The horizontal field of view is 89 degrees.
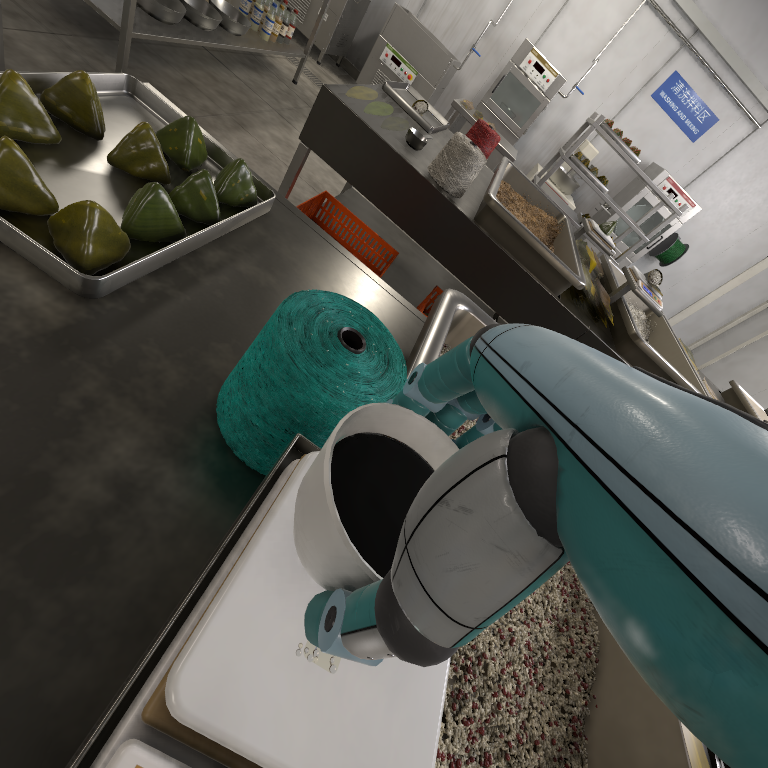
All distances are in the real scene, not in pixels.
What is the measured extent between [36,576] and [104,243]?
33.8cm

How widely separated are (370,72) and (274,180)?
279.1 centimetres

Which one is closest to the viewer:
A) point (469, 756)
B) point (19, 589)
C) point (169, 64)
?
point (19, 589)

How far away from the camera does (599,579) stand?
0.209ft

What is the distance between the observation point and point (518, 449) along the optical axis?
87 millimetres

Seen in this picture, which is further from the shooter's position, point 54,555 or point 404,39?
point 404,39

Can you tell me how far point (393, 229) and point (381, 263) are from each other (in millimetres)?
611

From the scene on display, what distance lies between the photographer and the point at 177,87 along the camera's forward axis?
232.4cm

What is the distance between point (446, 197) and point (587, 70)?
4254 mm

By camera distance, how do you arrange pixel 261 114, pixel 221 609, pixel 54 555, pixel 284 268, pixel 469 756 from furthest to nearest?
pixel 261 114 > pixel 284 268 > pixel 469 756 > pixel 54 555 > pixel 221 609

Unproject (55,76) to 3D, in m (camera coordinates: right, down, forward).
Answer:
(-0.461, -0.432, 0.546)

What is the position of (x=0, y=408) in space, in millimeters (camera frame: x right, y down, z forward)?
(-325, 21, 330)

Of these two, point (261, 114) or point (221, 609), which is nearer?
point (221, 609)

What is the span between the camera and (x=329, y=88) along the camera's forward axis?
52.48 inches

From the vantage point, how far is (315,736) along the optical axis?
18.9cm

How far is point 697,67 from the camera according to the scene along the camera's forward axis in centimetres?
388.3

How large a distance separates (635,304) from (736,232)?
3.646 m

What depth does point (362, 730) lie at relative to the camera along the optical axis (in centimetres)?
20.1

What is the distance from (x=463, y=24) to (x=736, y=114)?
9.791 feet

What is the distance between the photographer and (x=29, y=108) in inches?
18.51

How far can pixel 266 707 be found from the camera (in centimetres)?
18.4

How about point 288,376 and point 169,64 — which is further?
point 169,64

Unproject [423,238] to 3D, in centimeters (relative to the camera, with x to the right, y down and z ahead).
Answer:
(15.5, -57.1, 152.7)
